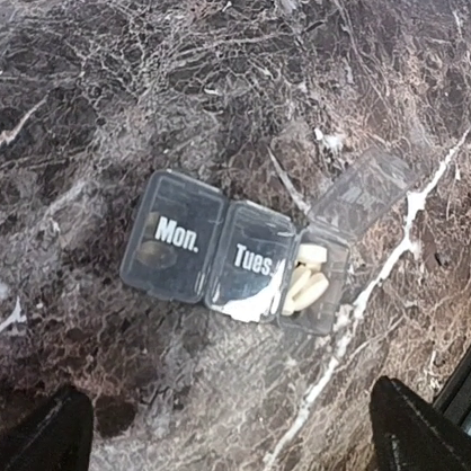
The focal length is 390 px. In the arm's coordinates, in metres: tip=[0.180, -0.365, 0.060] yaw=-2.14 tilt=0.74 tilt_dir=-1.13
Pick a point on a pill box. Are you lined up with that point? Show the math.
Pill box: pixel (204, 248)
Going straight down, the gripper lands at: (176, 369)
Gap right in the image ≈ 0.002 m
Gap up in the image ≈ 0.044 m
Image right, in the arm's axes = (cos(yaw), sin(yaw)) = (cos(-2.14), sin(-2.14)) = (-0.539, -0.842)
Image up, in the arm's axes = (-sin(yaw), cos(yaw)) = (0.842, -0.539)
Move = gap right × image right + gap up × image up = 0.002 × (-0.539, -0.842) + 0.044 × (0.842, -0.539) = (0.036, -0.025) m
Goal = tip + move = (0.180, -0.365) + (0.036, -0.025) = (0.216, -0.390) m
Distance to move = √(0.036² + (-0.025)²) = 0.044 m
Lined up (within 0.02 m)? 0.044 ≥ 0.02, so no
